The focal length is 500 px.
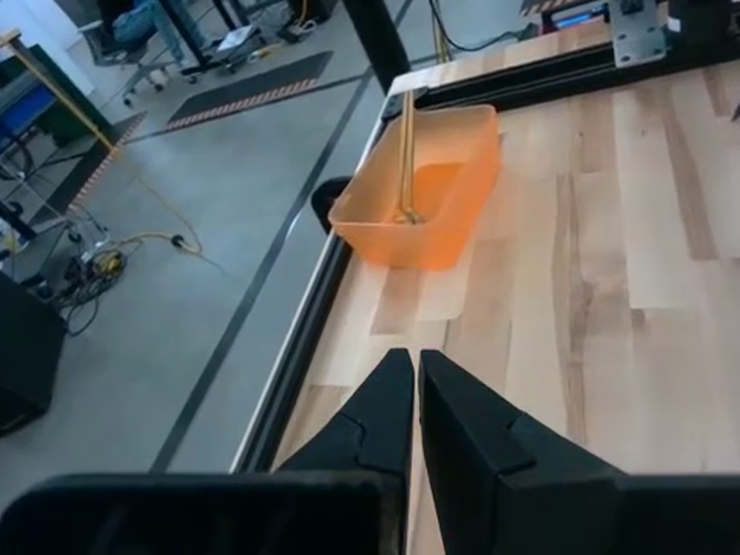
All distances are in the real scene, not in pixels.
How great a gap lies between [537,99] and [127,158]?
3861 millimetres

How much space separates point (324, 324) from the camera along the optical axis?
0.496 meters

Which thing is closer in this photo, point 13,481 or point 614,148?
point 614,148

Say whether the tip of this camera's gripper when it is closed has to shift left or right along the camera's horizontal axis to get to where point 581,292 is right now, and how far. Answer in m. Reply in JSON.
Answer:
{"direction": "right", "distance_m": 0.161}

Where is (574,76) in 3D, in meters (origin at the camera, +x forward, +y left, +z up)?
(0.588, -0.241, 0.237)

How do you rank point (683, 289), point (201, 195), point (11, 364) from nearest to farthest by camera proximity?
point (683, 289) → point (11, 364) → point (201, 195)

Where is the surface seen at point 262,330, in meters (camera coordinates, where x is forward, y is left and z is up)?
(1.854, 0.398, -0.198)

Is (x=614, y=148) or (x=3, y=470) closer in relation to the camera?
(x=614, y=148)

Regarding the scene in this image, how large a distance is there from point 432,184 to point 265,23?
14.155 ft

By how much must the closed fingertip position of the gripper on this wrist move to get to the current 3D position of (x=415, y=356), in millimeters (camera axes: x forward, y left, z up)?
(315, -28, -47)

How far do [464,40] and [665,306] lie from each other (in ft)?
9.060

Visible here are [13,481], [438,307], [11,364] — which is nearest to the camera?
[438,307]

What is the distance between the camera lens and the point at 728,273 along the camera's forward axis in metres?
0.362

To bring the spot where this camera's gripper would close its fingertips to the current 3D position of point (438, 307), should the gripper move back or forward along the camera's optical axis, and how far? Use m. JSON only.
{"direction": "forward", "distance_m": 0.343}

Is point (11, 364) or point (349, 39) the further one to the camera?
point (349, 39)

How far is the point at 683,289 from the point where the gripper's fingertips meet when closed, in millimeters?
343

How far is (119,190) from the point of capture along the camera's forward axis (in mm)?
3417

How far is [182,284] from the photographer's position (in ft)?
7.553

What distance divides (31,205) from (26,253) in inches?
25.02

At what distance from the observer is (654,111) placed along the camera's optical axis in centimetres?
51.2

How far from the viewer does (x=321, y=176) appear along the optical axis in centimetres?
244.6

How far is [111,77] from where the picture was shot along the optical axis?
5120mm

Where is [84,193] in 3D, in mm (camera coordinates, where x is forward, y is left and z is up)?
(3629, 2092, 614)

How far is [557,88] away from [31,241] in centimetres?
353.7

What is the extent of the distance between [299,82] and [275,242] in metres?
1.682

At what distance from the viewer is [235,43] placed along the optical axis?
4.083 m

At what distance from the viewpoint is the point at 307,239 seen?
84.11 inches
